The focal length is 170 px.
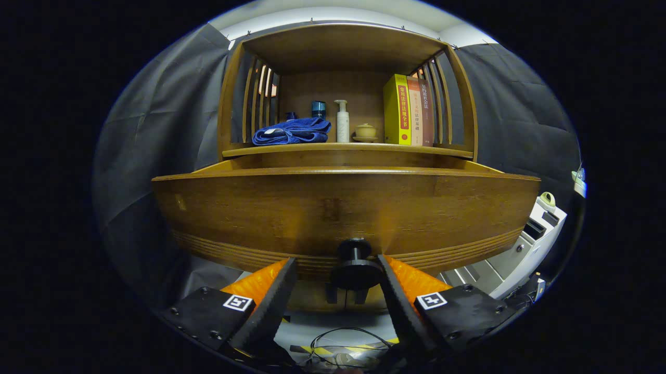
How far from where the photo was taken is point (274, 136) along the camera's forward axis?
41.0 centimetres

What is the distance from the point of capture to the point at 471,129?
282 mm

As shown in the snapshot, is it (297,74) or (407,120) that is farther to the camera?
(297,74)

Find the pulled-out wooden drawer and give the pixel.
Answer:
(343, 208)

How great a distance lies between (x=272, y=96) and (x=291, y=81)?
127 millimetres

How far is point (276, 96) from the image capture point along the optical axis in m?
0.581

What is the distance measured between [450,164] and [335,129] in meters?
0.491

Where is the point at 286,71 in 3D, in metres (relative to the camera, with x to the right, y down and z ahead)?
(-0.225, -0.617, 0.530)

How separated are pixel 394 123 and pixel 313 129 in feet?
0.941

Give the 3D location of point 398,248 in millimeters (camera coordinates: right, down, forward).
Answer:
(56, 57, 142)

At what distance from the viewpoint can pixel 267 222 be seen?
5.40 inches

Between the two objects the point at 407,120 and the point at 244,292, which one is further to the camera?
the point at 407,120

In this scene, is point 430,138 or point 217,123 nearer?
point 217,123

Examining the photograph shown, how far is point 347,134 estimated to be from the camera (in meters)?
0.632

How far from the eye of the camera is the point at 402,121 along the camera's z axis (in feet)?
1.535

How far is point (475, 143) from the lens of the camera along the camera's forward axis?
0.934 ft

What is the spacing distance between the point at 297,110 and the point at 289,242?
0.681 m

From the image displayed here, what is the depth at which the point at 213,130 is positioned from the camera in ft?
2.635
